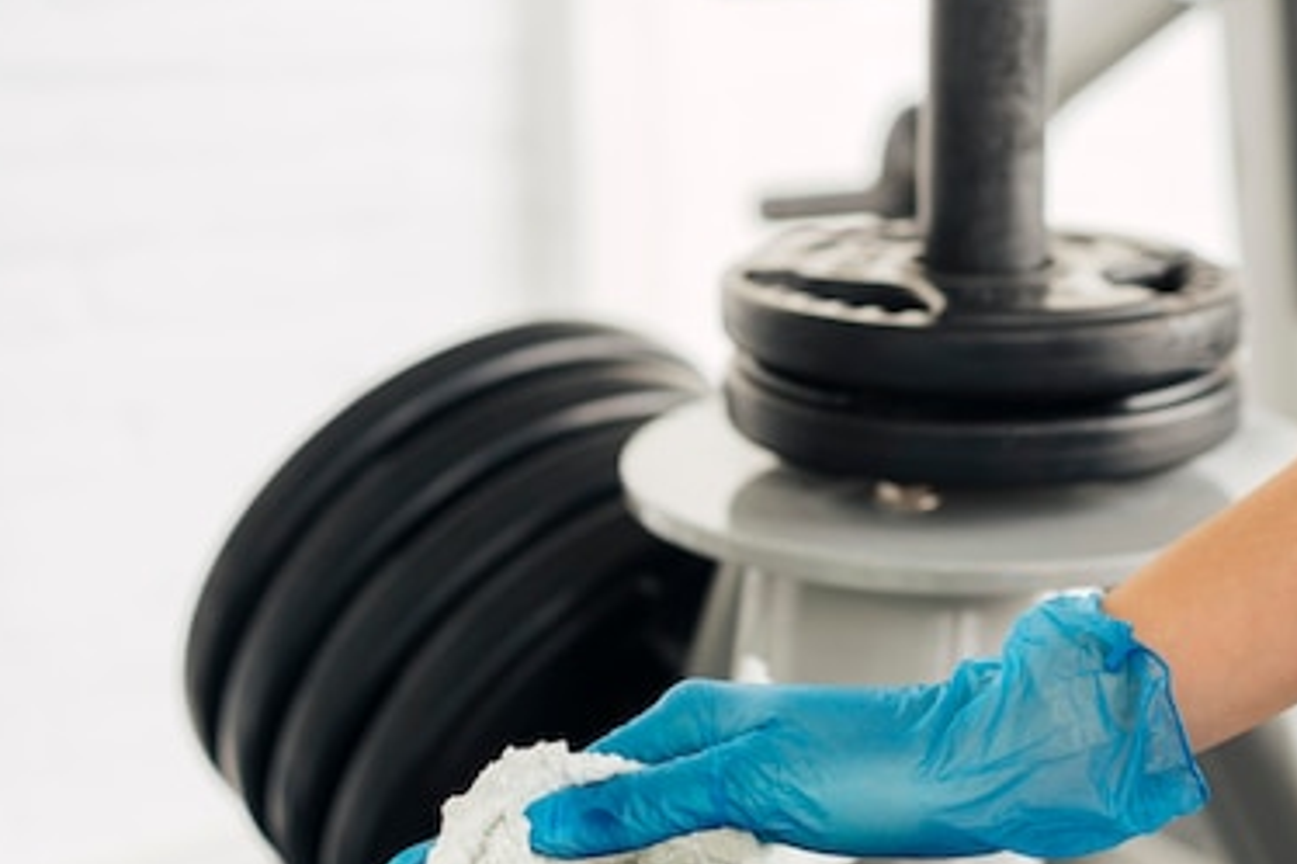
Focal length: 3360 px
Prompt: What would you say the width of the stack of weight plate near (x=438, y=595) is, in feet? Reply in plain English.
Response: roughly 0.6 feet

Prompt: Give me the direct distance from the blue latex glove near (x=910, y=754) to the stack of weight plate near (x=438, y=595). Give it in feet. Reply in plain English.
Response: Just about 1.5 feet.

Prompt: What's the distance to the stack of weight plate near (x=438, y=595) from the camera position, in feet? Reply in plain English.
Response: 4.8 feet.

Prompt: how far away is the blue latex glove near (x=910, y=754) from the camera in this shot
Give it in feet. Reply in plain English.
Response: Looks like 3.4 feet.

